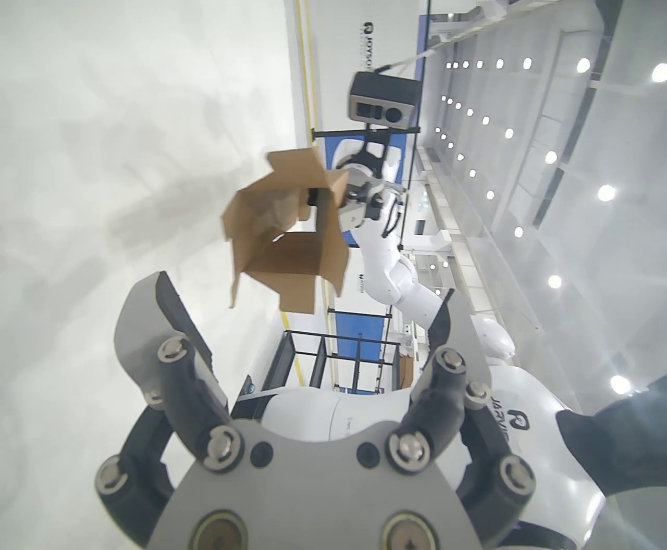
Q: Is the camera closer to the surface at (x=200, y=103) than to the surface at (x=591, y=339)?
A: Yes
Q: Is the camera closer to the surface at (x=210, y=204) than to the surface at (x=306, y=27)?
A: Yes
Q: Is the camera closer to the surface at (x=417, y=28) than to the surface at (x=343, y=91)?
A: Yes
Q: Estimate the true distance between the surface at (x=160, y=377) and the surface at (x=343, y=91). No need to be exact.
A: Around 3.2 m
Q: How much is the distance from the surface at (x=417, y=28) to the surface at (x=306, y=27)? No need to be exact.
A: Around 1.0 m
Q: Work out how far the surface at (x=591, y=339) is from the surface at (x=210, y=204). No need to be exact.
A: Around 4.9 m
